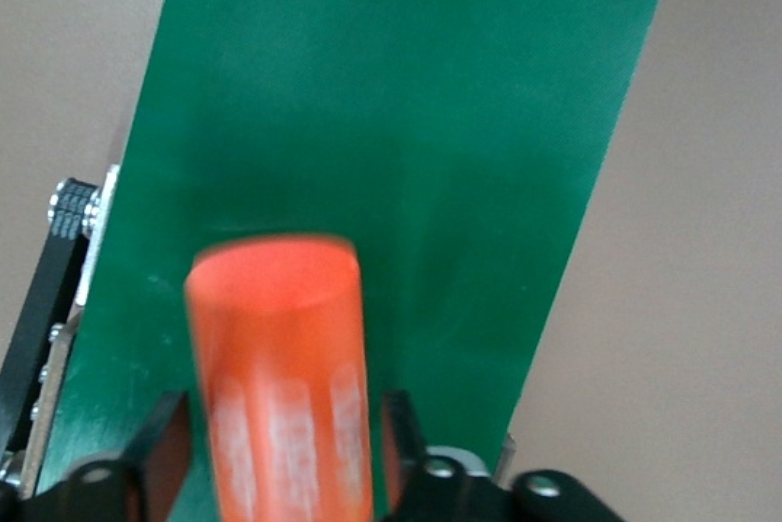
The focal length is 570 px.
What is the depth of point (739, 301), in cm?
27.1
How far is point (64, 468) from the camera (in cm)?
18.6
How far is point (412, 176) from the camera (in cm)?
17.8
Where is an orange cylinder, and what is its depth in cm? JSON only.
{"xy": [276, 361], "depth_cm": 12.8}
